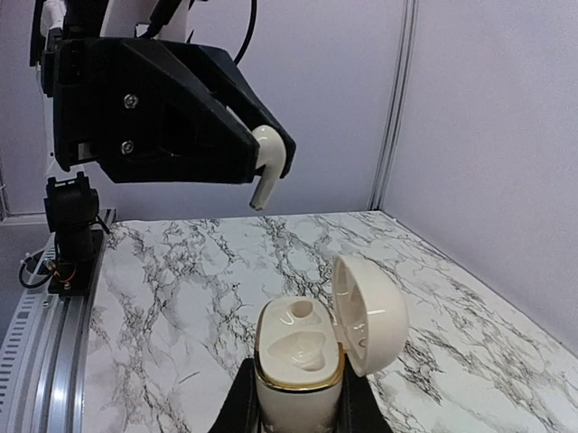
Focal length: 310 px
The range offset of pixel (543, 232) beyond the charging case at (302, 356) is 37.9 centimeters.
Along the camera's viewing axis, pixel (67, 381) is 25.2 centimeters out.
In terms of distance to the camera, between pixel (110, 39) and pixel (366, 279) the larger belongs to pixel (110, 39).
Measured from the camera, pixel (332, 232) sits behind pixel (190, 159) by 58.5 centimeters.
